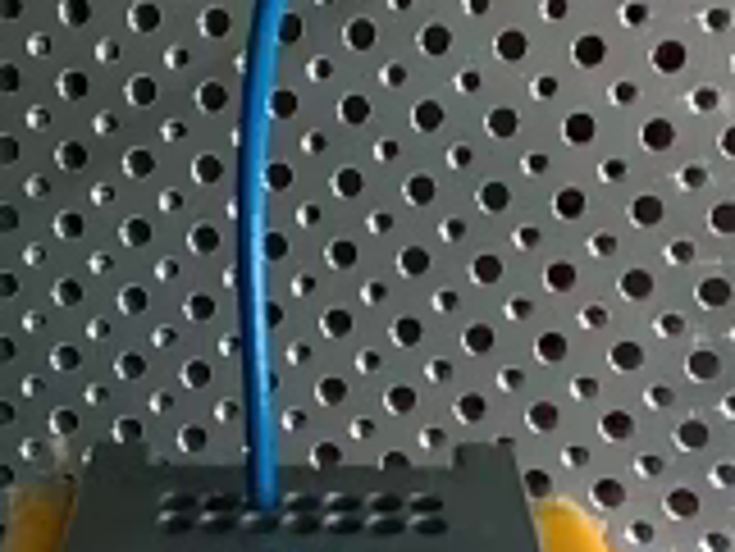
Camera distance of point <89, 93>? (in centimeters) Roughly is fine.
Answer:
That's 38 cm.
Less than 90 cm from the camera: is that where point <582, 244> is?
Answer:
Yes.
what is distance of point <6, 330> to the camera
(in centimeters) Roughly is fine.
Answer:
Around 40 cm.
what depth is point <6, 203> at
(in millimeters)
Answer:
393 mm, roughly.
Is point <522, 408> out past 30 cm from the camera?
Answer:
Yes.
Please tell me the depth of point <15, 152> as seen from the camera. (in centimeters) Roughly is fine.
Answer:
The camera is 39 cm from point <15, 152>.
